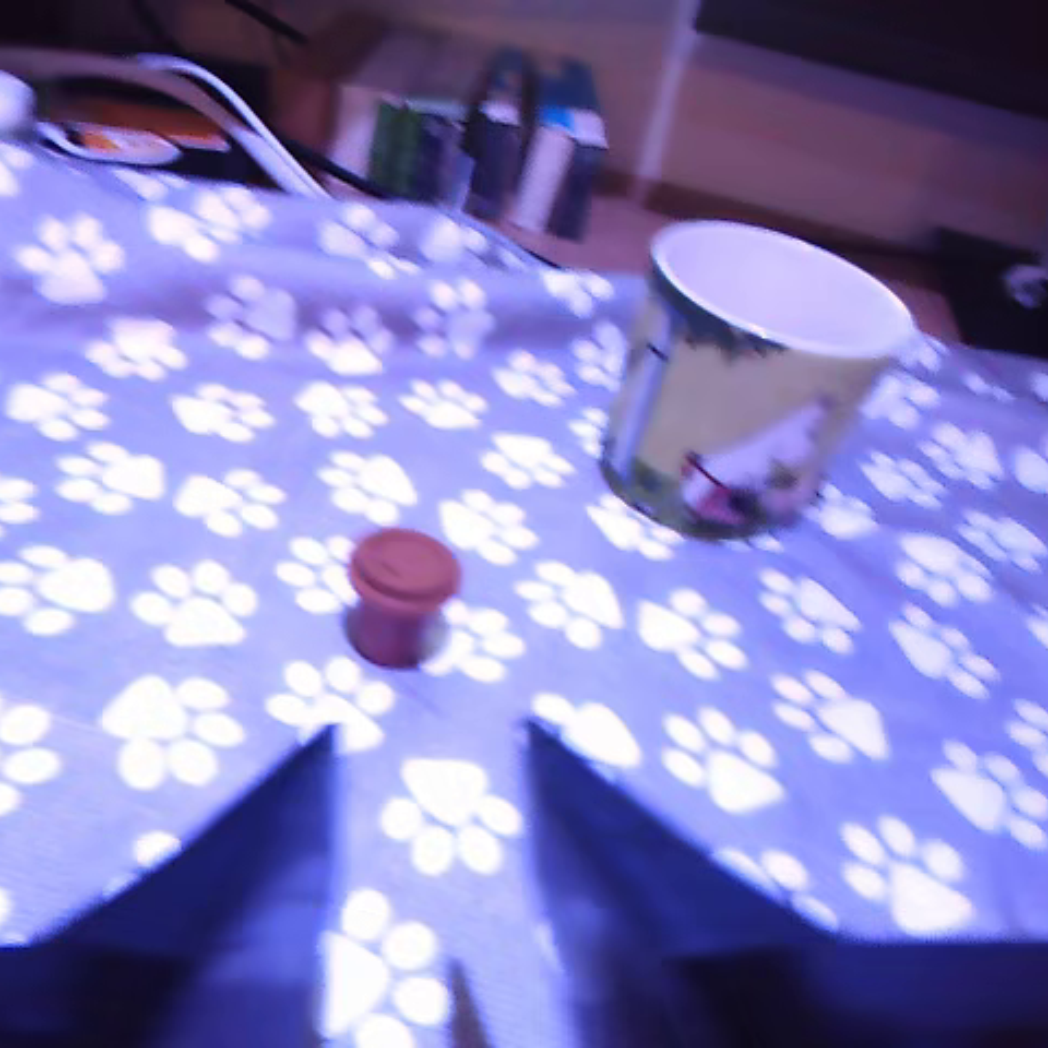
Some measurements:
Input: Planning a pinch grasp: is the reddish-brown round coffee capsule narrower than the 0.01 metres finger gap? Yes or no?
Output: no
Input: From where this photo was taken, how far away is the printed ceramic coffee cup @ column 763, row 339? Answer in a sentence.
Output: The printed ceramic coffee cup @ column 763, row 339 lies at roughly 0.288 metres from the camera.
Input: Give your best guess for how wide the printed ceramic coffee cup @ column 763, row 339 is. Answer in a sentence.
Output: The printed ceramic coffee cup @ column 763, row 339 is approximately 0.071 metres in width.
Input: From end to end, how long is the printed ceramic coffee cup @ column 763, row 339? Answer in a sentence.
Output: Taking its longest dimension, the printed ceramic coffee cup @ column 763, row 339 measures about 0.109 metres.
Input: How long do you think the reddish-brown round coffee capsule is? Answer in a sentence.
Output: Lengthwise, the reddish-brown round coffee capsule comes in at around 0.037 metres.
